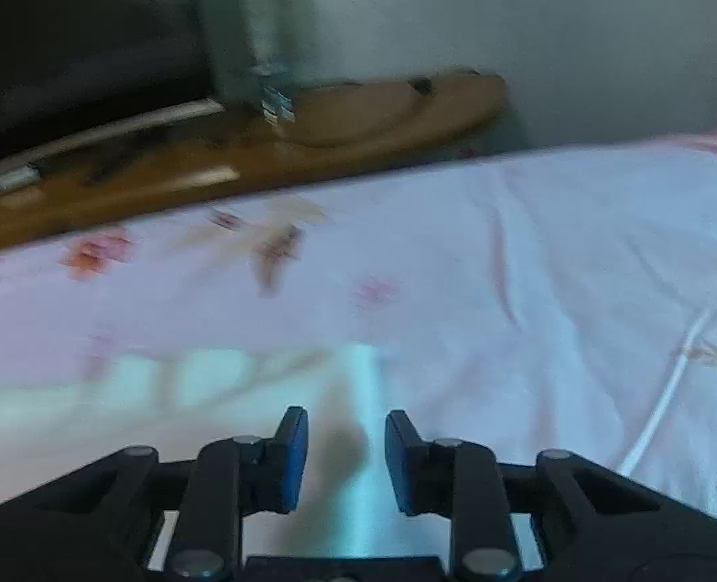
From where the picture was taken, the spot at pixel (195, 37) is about 67.4cm away.
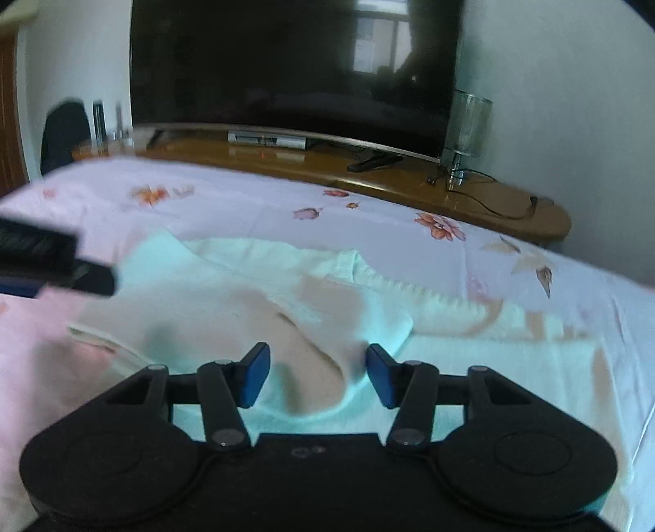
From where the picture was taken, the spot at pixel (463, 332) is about 22.5cm away.
